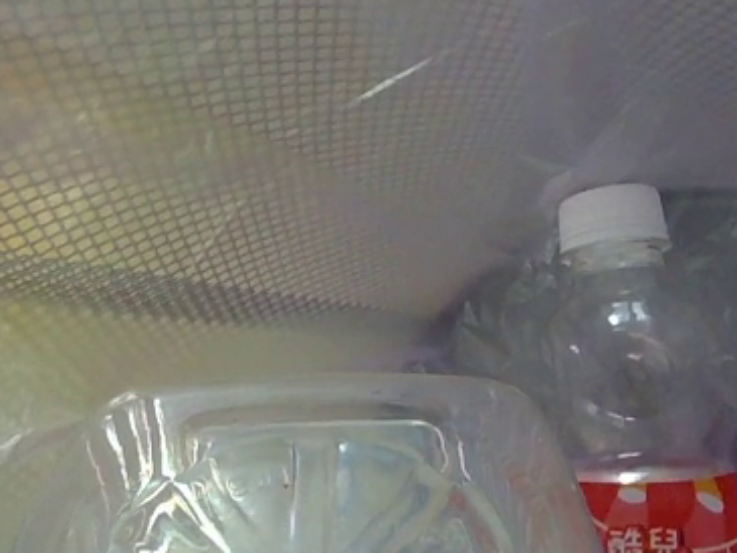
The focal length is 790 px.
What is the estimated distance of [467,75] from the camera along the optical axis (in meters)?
0.160

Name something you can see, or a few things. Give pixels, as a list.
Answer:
- white-capped bottle [649,443]

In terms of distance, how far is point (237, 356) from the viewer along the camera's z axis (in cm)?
21.1

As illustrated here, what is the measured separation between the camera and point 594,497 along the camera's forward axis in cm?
22.0

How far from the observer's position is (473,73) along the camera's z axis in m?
0.160

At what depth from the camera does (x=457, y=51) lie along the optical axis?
152mm

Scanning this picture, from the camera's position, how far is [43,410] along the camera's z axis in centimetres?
16.4

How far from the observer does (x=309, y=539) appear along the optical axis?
94 mm

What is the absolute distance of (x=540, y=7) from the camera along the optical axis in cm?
15.0
